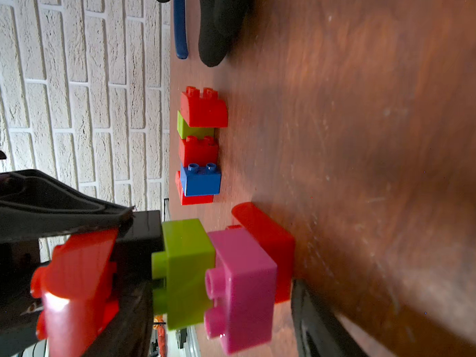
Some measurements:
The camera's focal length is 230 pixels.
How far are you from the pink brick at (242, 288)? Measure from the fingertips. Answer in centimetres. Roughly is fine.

It's 2 cm.

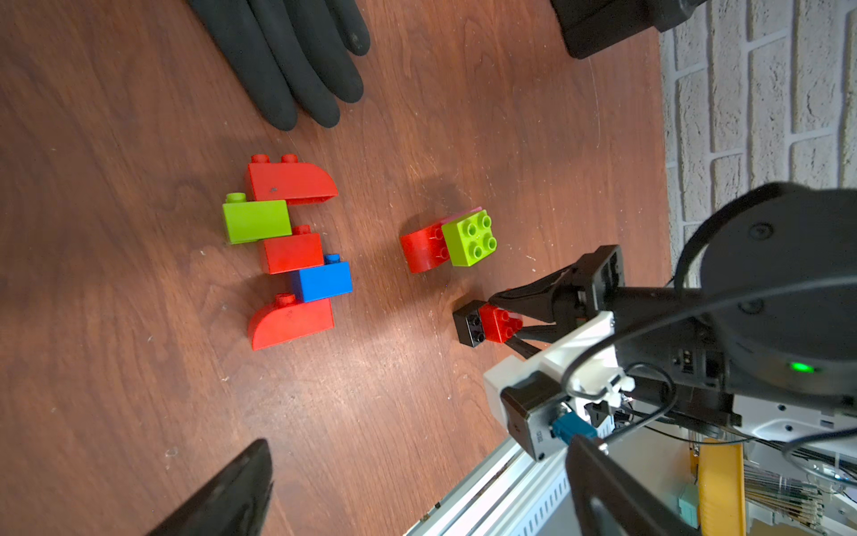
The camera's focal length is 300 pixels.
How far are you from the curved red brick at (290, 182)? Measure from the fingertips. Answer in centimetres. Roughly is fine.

It's 15 cm.

